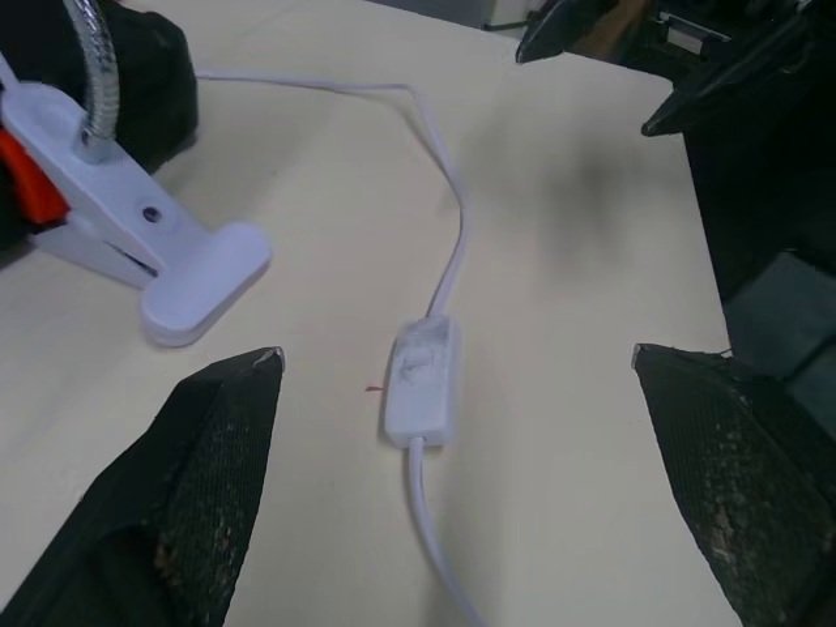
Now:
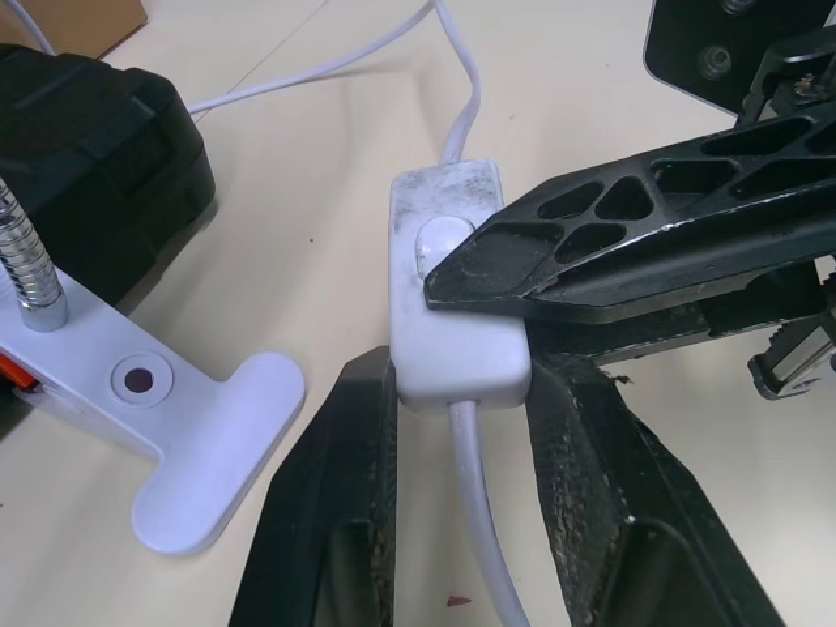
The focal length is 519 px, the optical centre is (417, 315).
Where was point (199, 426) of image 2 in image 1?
[193, 256]
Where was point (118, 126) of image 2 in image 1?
[141, 47]
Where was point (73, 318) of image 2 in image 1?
[109, 160]
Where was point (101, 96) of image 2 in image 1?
[125, 24]
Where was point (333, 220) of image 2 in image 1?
[293, 160]
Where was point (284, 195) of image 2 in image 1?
[253, 138]
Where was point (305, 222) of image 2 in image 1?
[270, 158]
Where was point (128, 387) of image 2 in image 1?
[145, 216]
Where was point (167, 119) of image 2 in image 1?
[176, 53]
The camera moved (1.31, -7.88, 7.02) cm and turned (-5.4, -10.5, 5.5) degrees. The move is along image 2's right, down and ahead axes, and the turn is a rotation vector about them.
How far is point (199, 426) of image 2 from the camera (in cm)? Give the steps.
Match in image 1: (193, 256)
Lens distortion: small
With the camera's turn undone = (193, 256) rotated by (5.4, 10.5, -5.5) degrees = (290, 227)
Disparity in y = 227 - 426 = -199 px
Pixels from centre = 227 - 315 = -88 px
Depth = (focal length × move down - pixels from centre × move ahead) / disparity = (519 × (-7.88) - (-88) × 7.02) / (-199) = (-4089.72 - (-617.76)) / (-199) = -3471.96 / (-199) = 17.4 cm
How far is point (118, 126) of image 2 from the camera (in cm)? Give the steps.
Match in image 1: (141, 47)
Lens distortion: small
With the camera's turn undone = (141, 47) rotated by (5.4, 10.5, -5.5) degrees = (218, 30)
Disparity in x = 218 - 118 = 100 px
Pixels from centre = 218 - 417 = -199 px
Depth = (focal length × move right - pixels from centre × move ahead) / disparity = (519 × 1.31 - (-199) × 7.02) / 100 = (679.89 - (-1396.98)) / 100 = 2076.87 / 100 = 20.8 cm
